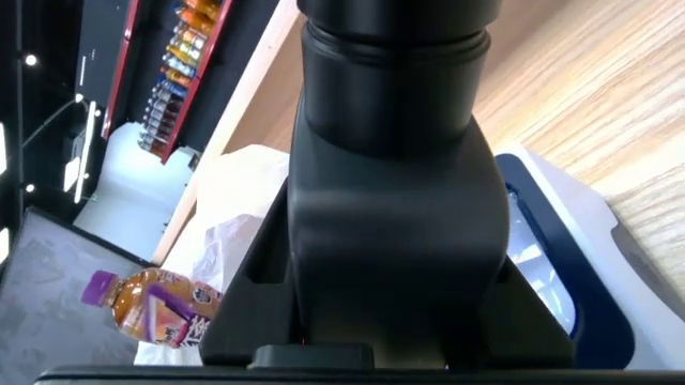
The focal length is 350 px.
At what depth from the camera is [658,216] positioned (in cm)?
15.3

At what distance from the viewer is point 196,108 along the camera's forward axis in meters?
1.976

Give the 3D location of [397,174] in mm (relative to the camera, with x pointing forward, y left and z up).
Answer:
(61, -10, 3)

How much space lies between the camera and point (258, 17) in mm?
1718

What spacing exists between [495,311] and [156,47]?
6.549 feet

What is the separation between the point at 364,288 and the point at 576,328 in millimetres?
86

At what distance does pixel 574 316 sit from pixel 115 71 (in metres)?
2.200

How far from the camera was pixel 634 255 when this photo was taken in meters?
0.133

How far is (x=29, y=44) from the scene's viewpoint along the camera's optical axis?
272.0 cm

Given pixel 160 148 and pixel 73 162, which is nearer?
pixel 160 148

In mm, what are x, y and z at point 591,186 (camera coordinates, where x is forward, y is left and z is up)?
(185, -134, 2)

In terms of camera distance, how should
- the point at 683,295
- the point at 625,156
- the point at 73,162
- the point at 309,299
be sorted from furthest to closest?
the point at 73,162
the point at 625,156
the point at 683,295
the point at 309,299

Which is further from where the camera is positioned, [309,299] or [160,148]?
[160,148]

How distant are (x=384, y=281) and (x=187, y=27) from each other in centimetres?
178.5

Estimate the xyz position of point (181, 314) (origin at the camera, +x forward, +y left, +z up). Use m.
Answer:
(0.298, 0.138, -0.108)

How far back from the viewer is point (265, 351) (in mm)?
62

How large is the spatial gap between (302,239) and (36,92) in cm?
401.2

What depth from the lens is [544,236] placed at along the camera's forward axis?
126mm

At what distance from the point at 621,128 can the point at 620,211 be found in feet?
0.154

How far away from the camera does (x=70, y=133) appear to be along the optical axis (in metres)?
3.472

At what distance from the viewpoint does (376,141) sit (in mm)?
61

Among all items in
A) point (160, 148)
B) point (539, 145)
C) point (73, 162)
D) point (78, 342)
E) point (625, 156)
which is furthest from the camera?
point (73, 162)

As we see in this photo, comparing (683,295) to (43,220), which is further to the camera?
(43,220)
